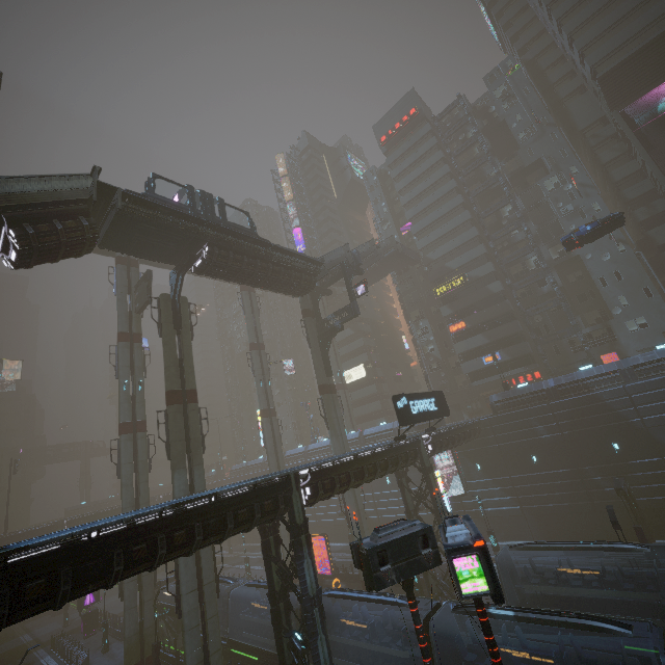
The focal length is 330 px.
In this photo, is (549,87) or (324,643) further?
(549,87)

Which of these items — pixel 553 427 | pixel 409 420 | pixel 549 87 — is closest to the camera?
pixel 409 420

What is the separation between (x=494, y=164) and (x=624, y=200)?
16.7m

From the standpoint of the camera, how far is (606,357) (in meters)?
39.4

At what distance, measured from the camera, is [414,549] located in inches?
453

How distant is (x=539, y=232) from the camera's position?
4541 centimetres

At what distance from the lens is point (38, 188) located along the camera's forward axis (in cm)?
1788

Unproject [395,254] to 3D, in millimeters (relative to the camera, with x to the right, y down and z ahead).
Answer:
(9678, -12077, 51188)

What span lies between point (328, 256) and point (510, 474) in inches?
1166

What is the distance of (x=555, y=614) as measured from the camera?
12.3 metres

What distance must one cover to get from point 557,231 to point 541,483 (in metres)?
31.9

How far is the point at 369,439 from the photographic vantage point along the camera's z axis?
46.6 metres

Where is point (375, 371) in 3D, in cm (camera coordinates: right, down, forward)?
(798, 721, 6150)

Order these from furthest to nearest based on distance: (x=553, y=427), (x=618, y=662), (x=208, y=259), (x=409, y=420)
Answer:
(x=553, y=427) → (x=208, y=259) → (x=409, y=420) → (x=618, y=662)

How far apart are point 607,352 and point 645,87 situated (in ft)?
100

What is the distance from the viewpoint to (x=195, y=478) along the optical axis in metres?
23.0

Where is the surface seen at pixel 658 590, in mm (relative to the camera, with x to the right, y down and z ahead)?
(14336, 11363, 14633)

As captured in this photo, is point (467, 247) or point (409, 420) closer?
point (409, 420)

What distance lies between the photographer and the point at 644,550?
50.6 feet

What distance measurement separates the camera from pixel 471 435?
33406 millimetres

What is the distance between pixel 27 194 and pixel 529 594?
3553 centimetres

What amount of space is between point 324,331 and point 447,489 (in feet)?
74.9

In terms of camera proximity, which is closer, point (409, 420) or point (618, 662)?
point (618, 662)
